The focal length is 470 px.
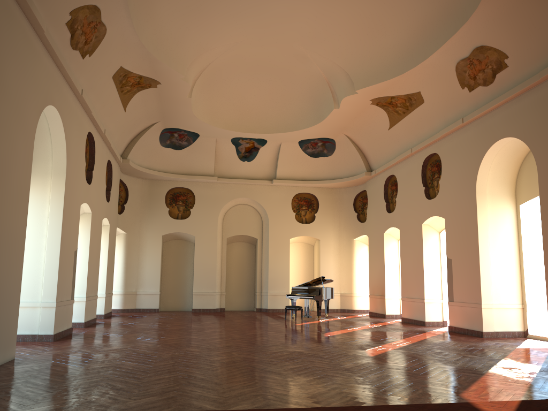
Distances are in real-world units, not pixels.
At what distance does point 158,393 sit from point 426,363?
435 centimetres

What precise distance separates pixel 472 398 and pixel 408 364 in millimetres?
2207

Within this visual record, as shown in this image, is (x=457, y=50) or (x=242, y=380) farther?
(x=457, y=50)

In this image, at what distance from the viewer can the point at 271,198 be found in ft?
66.1

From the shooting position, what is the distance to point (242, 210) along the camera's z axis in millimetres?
20221

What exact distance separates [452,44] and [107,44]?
7874 mm

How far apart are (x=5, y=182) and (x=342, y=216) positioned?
49.9 ft

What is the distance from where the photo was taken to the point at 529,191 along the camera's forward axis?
37.7ft

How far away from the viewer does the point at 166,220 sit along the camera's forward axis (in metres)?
19.3

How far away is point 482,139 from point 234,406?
9.44 m

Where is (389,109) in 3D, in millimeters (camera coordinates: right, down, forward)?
(3622, -3152, 14836)

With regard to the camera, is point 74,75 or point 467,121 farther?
point 467,121

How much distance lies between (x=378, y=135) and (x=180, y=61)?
24.2 feet

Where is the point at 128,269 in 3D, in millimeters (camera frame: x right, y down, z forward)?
(-5641, 2299, 18425)

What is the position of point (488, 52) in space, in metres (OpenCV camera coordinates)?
(4.76, -3.49, 10.50)

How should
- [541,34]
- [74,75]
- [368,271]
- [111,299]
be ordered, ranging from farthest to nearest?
1. [368,271]
2. [111,299]
3. [74,75]
4. [541,34]

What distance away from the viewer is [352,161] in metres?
19.0

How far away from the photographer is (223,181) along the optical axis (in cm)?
1971

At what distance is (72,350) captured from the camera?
851cm

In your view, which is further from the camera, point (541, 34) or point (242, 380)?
point (541, 34)

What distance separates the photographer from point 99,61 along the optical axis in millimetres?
10887

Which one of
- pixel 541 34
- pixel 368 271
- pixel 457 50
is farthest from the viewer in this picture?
pixel 368 271

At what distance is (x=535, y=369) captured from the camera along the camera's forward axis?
23.4 ft
